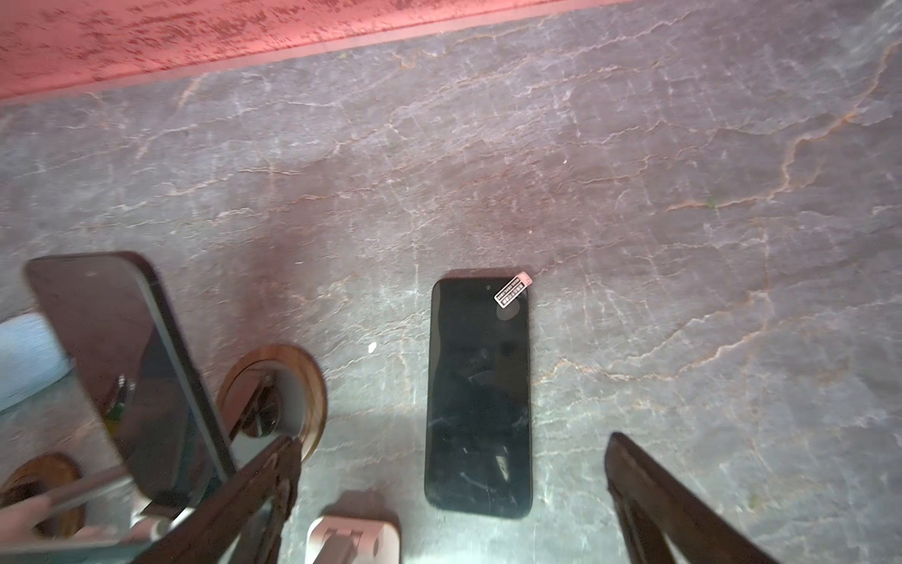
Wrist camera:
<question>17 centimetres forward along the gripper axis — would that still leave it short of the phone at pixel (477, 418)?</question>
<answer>No.</answer>
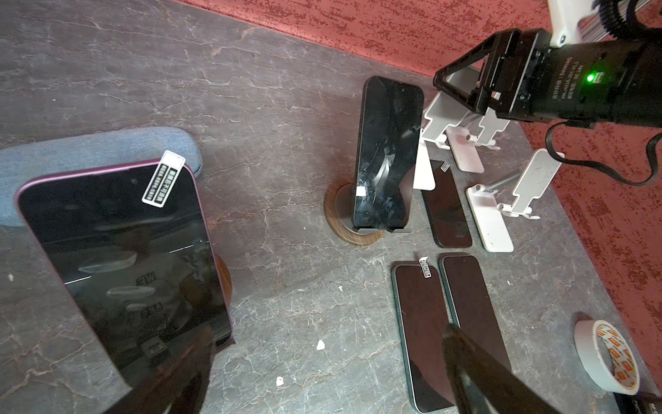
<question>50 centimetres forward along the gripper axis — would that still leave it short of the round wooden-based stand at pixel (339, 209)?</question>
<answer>No.</answer>
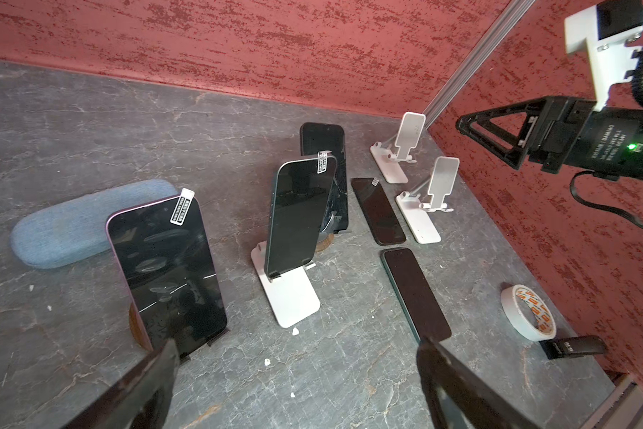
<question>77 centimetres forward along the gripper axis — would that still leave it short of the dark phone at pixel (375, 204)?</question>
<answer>No.</answer>
